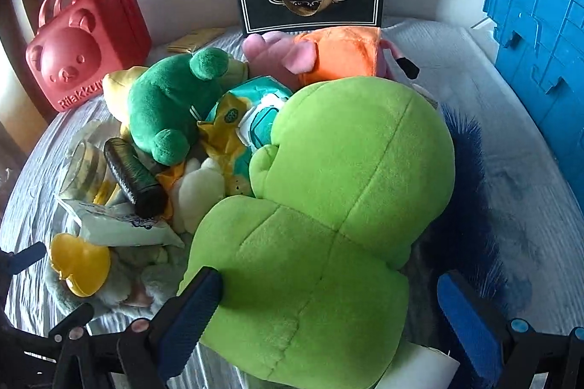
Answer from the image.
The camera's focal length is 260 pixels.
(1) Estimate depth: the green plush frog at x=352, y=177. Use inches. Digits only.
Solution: 4.8
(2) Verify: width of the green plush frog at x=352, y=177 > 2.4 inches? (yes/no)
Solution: Yes.
